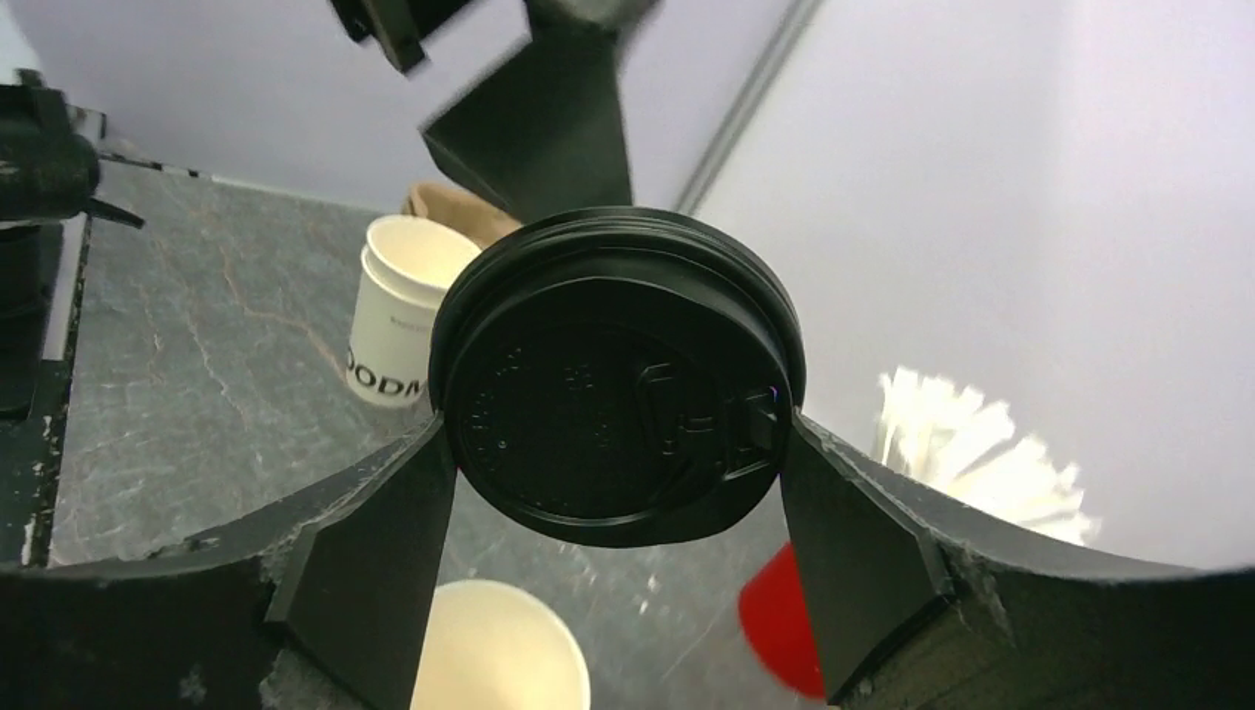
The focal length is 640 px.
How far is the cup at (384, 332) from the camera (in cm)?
48.5
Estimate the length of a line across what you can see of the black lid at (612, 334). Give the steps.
True span ≈ 7.6 cm
Edge pixels: (600, 210), (633, 545)
Apparent span = √((633 − 600)² + (545 − 210)²) = 337 px
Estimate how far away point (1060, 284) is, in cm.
62.4
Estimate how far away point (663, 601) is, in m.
0.476
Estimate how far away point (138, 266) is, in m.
0.489
